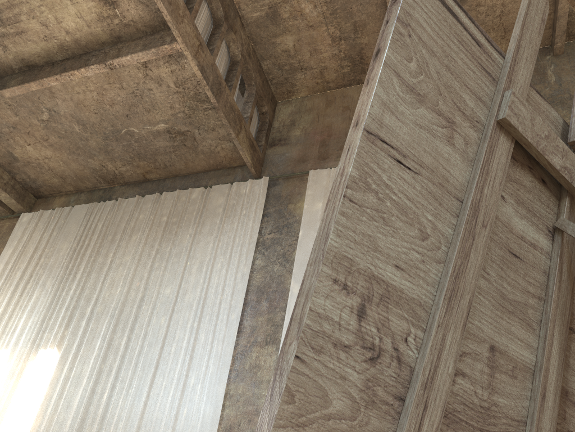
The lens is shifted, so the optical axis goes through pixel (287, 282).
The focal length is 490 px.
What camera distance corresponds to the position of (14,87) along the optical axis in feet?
33.8

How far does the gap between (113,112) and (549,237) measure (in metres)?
12.0

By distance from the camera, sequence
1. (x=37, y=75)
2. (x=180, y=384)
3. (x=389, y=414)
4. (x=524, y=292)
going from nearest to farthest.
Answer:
(x=389, y=414)
(x=524, y=292)
(x=180, y=384)
(x=37, y=75)

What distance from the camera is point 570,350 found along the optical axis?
2.18ft

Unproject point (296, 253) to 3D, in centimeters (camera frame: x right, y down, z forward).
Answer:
(17, -59, 989)

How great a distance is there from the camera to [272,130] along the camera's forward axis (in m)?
12.5

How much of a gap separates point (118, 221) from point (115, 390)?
15.2 feet

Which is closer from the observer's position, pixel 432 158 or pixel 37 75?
pixel 432 158

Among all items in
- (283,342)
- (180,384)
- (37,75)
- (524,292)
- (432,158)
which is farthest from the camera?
(37,75)

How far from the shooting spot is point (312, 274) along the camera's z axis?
446 millimetres

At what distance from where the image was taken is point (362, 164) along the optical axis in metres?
0.48

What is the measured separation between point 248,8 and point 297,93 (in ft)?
7.90

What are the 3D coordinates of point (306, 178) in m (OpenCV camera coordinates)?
(0.43, -2.35, 11.15)

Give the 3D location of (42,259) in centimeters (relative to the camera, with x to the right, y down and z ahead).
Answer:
(-625, -59, 1262)

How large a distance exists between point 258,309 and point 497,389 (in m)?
9.14

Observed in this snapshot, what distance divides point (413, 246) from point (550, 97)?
1144cm

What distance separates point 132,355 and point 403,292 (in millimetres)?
10076

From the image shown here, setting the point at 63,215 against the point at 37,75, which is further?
the point at 63,215

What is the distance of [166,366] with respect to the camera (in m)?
9.52

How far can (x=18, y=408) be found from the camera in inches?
402

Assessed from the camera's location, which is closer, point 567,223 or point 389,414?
point 389,414

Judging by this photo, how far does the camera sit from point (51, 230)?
13.1 meters

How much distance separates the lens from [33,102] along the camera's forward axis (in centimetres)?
1133
